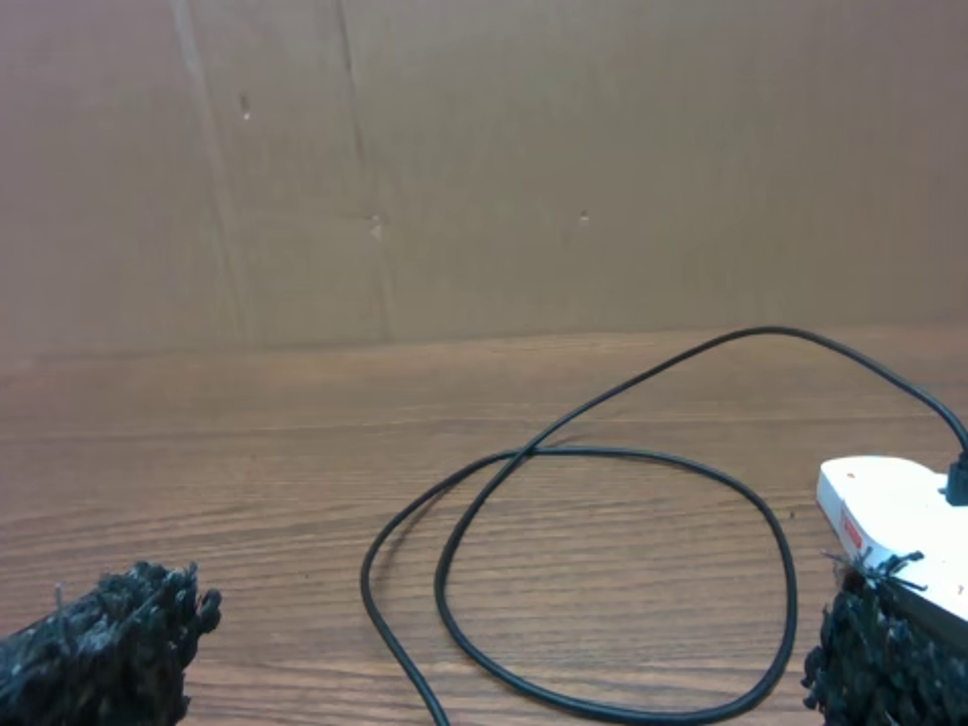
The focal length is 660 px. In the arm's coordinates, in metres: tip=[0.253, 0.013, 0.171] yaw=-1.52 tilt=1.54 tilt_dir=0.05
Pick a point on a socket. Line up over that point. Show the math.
Socket: pixel (918, 527)
Where the gripper would land: below the image
Gap right in the image: about 0.166 m
Gap up in the image: about 0.155 m
Image right, in the arm's axes = (cos(yaw), sin(yaw)) = (cos(-1.52), sin(-1.52)) = (0.051, -0.999)
Image up, in the arm's axes = (-sin(yaw), cos(yaw)) = (0.999, 0.051)
Move = gap right * image right + gap up * image up = 0.166 * (0.051, -0.999) + 0.155 * (0.999, 0.051) = (0.163, -0.158) m
New position = tip + move = (0.253, 0.013) + (0.163, -0.158) = (0.416, -0.145) m
Distance to move = sqrt(0.163^2 + (-0.158)^2) = 0.227 m
Already lined up (within 0.02 m)? 0.227 >= 0.02, so no
